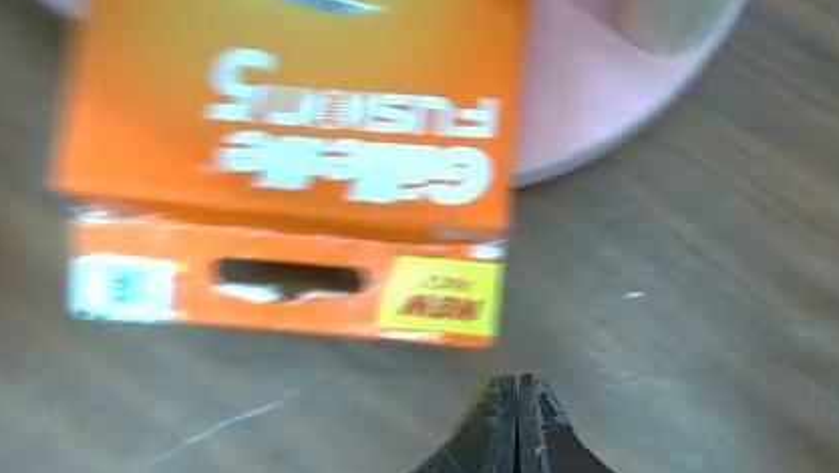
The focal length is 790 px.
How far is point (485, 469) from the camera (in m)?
0.10
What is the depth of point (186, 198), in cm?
17.3
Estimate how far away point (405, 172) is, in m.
0.17
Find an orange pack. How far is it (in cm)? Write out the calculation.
Location: (282, 158)
Edges: (73, 43), (520, 77)
Apparent size = √((520 − 73)² + (77 − 43)²) = 448 px
Real size ≈ 10.0 cm
Depth = focal length × real size ÷ apparent size = 790 × 10.0 ÷ 448 = 17.6 cm
